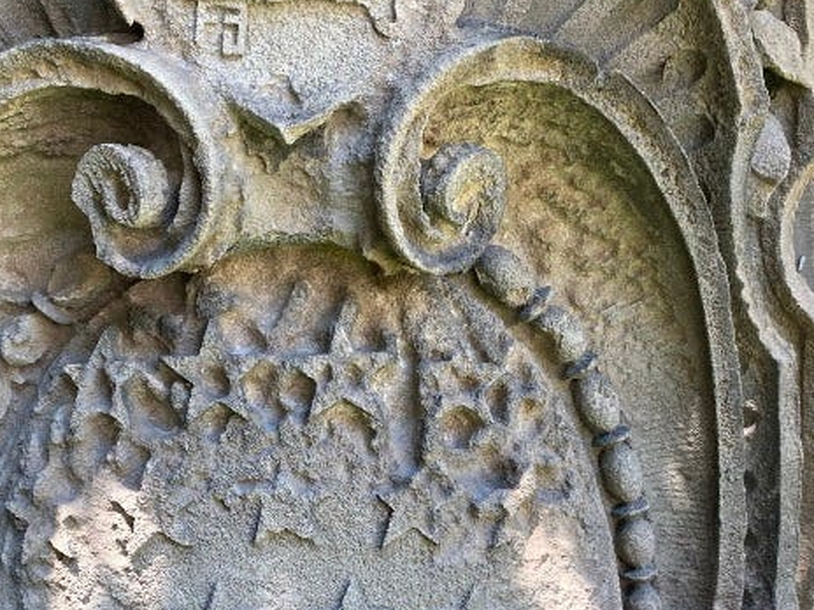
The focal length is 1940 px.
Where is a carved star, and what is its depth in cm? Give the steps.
Location: (348, 374)
Opposite edges: (335, 325), (374, 419)
Apparent size = √((374 − 335)² + (419 − 325)²) = 102 px
Real size ≈ 7.4 cm
Depth = focal length × real size ÷ apparent size = 1940 × 7.4 ÷ 102 = 140.7 cm
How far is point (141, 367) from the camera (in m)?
1.41
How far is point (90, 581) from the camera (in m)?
1.43
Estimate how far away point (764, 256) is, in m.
1.43
